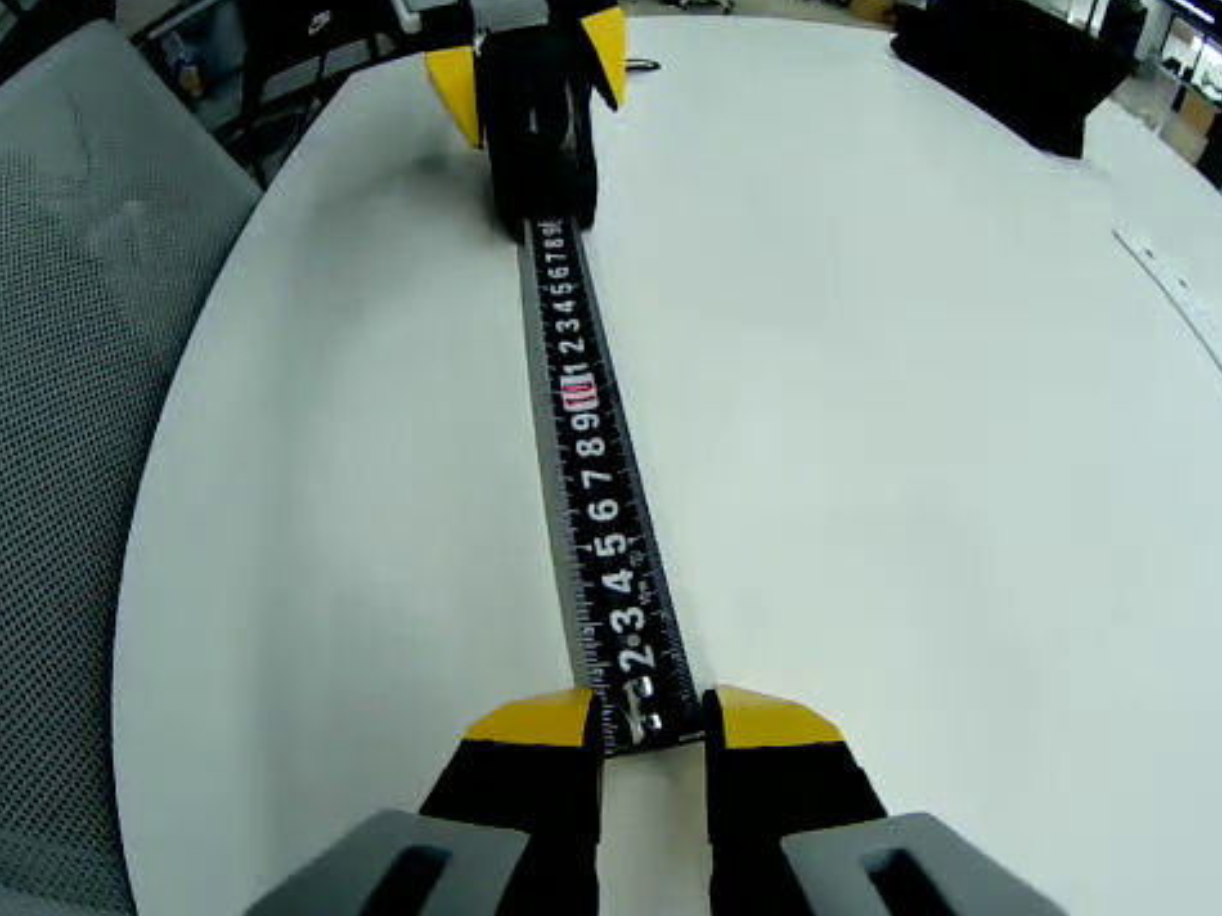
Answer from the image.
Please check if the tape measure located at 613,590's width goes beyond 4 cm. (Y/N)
N

